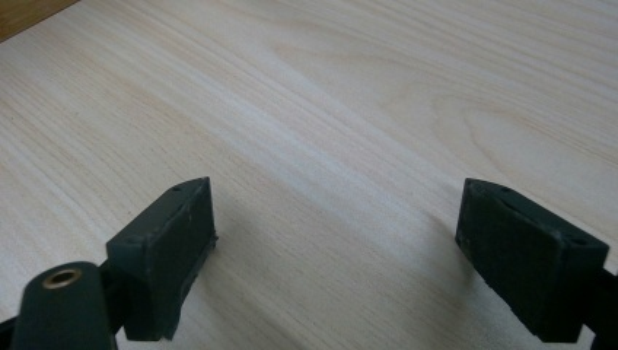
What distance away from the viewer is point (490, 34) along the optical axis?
0.504ft

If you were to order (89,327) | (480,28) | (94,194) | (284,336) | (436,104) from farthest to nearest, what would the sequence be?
(480,28) → (436,104) → (94,194) → (284,336) → (89,327)

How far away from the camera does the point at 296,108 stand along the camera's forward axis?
130 millimetres

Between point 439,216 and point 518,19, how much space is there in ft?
0.402

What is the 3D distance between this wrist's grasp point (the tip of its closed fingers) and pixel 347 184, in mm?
6

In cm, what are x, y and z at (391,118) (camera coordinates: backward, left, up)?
(-12.8, -3.3, 2.3)

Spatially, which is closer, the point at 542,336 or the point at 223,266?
the point at 542,336

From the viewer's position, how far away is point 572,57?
146 mm

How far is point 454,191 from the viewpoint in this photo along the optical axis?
0.112 metres

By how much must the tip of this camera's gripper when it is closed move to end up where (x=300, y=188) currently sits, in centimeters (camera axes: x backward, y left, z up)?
(0.0, 1.1, 0.2)

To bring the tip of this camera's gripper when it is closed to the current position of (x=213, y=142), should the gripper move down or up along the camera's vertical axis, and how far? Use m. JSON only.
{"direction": "up", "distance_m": 0.019}

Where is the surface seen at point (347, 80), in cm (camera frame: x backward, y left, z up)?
(-13.8, -1.7, 4.1)

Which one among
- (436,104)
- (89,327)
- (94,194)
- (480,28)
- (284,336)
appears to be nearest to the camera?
(89,327)

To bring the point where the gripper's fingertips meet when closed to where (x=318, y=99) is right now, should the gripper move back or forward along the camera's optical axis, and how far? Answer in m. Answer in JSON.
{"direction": "forward", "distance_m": 0.020}

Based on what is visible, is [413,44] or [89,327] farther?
[413,44]

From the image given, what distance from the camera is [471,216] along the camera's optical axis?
84 mm

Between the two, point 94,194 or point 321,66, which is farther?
point 321,66

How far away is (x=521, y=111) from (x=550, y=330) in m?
0.097

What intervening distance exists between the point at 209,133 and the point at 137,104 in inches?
1.39

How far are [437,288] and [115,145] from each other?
0.410 ft

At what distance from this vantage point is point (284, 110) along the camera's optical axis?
0.426ft

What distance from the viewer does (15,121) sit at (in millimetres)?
127

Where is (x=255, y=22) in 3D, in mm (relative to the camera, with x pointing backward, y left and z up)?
(-157, 26, 76)

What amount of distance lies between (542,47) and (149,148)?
181 mm

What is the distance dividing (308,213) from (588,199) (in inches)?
3.88

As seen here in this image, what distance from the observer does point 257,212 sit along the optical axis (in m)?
0.108

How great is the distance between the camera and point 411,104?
0.432 ft
